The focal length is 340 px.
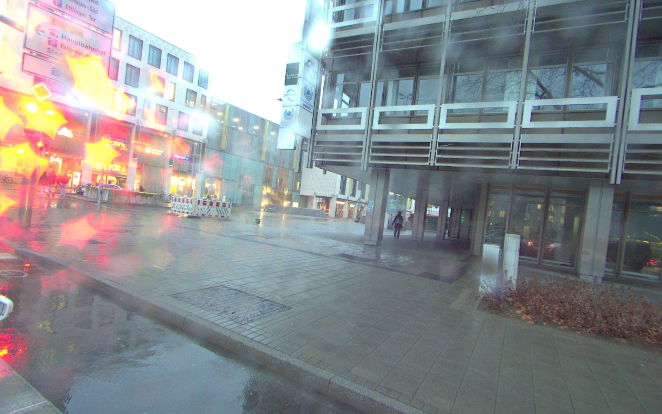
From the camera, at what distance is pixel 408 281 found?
7671mm

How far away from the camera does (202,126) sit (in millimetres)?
52863

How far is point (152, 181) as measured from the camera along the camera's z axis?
50482 millimetres

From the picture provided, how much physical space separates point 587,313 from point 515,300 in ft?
4.41

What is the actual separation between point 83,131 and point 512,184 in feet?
160

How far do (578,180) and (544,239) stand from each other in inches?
121

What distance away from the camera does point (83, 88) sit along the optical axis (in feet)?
32.7

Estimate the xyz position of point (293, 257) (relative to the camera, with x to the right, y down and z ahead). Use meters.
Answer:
(-1.03, 1.04, 9.02)

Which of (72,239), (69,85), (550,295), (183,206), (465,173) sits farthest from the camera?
(183,206)

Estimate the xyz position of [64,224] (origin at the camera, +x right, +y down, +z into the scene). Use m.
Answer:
(-8.46, 0.25, 10.75)

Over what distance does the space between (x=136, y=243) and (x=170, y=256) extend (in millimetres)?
2113

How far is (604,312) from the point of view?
5.25 meters

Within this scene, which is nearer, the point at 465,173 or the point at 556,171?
the point at 556,171

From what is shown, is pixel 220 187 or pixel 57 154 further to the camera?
pixel 57 154

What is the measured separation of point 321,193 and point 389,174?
6276 centimetres

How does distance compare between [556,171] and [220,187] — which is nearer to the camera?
[556,171]

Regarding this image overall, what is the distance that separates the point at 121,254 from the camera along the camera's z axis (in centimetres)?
716

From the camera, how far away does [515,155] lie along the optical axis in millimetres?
10530

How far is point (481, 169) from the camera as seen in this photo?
11.9 meters

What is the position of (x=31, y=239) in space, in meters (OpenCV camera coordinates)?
(-6.91, 0.52, 7.81)

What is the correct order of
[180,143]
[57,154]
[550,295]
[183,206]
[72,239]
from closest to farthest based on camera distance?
[550,295] → [72,239] → [183,206] → [57,154] → [180,143]

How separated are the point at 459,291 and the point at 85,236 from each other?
9.39 meters

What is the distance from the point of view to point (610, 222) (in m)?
10.5
